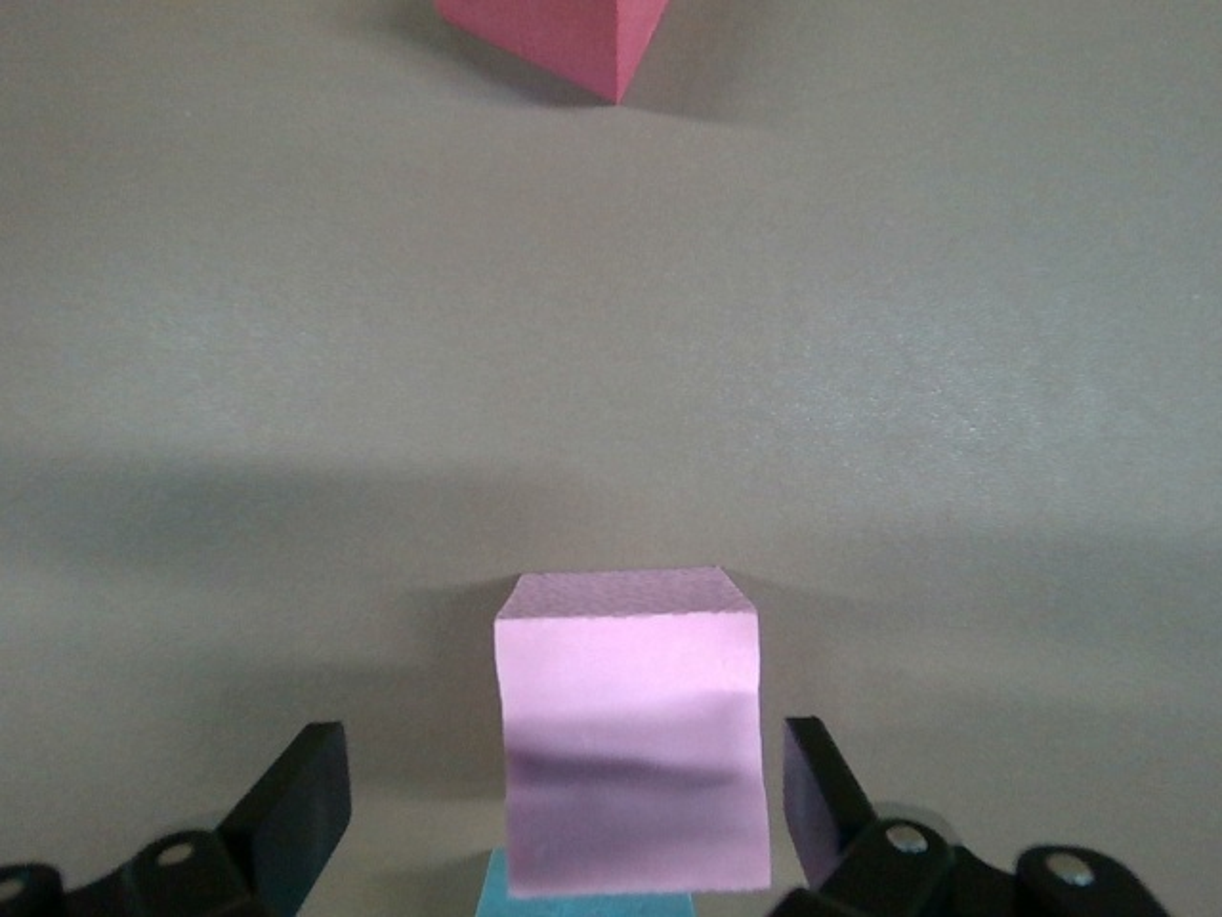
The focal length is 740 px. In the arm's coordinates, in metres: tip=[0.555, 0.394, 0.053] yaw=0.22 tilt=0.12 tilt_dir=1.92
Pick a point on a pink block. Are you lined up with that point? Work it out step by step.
Pink block: at (627, 734)
Going straight down, the gripper lands at: (567, 730)
Gap right in the image ≈ 0.014 m
Gap up in the image ≈ 0.001 m
Image right, in the arm's axes = (cos(yaw), sin(yaw)) = (cos(0.22), sin(0.22)) = (0.976, 0.218)
Image up, in the arm's axes = (-sin(yaw), cos(yaw)) = (-0.218, 0.976)
Move = gap right × image right + gap up × image up = 0.014 × (0.976, 0.218) + 0.001 × (-0.218, 0.976) = (0.013, 0.004) m
New position = tip + move = (0.555, 0.394) + (0.013, 0.004) = (0.568, 0.398) m
Length of the move = √(0.013² + 0.004²) = 0.014 m
Lined up (within 0.02 m)? 0.014 < 0.02, so yes
